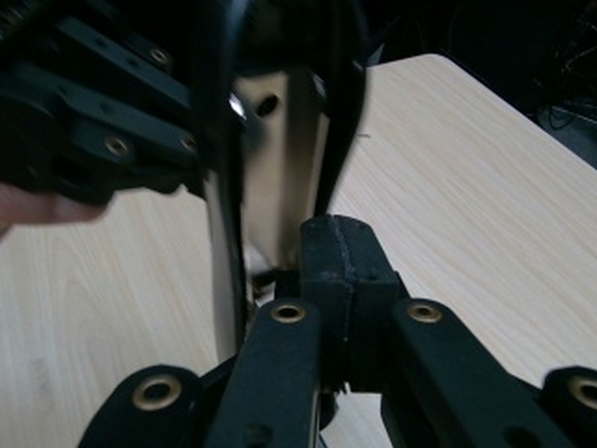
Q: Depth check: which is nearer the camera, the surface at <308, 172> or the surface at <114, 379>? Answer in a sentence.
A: In this photo, of the surface at <308, 172> and the surface at <114, 379>, the one closer to the camera is the surface at <308, 172>.
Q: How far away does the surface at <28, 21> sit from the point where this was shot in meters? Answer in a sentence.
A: The photo places the surface at <28, 21> at a depth of 0.104 m.
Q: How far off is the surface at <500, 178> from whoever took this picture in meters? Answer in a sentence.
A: In this image, the depth of the surface at <500, 178> is roughly 0.429 m.
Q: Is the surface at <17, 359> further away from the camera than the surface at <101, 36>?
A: Yes
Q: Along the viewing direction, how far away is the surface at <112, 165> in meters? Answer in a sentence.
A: The scene depth at the surface at <112, 165> is 0.102 m.
